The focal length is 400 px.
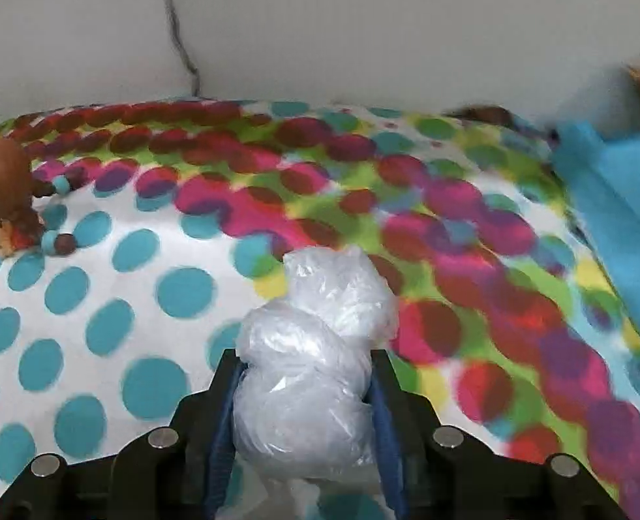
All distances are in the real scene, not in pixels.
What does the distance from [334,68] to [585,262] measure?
0.581 ft

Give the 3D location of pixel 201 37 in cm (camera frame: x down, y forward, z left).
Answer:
(-14.0, 21.8, 7.3)

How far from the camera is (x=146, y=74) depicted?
0.792 ft

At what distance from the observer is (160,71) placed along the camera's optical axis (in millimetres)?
239

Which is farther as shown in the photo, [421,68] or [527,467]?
[421,68]

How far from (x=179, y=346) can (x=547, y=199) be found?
0.606 ft

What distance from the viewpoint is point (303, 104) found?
0.238 m

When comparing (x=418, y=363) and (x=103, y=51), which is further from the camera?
(x=103, y=51)

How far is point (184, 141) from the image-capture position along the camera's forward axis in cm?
21.6

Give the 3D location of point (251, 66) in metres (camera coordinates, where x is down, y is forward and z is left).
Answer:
(-0.122, 0.232, 0.043)

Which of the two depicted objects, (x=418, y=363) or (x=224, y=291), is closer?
(x=418, y=363)

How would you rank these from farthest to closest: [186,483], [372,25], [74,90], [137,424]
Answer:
[74,90] > [372,25] > [137,424] > [186,483]

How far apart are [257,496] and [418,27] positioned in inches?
9.20

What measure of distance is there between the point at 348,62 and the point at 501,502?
230 mm

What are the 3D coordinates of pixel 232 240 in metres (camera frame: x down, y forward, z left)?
(-0.008, 0.167, 0.037)

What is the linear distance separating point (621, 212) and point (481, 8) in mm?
131

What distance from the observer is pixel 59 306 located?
0.146 metres

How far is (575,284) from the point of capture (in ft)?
0.489

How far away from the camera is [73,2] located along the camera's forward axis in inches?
7.71

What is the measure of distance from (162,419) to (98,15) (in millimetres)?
255

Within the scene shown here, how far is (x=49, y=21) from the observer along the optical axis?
206 millimetres

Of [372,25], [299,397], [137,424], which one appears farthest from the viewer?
[372,25]

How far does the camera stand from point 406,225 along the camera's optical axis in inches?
6.74
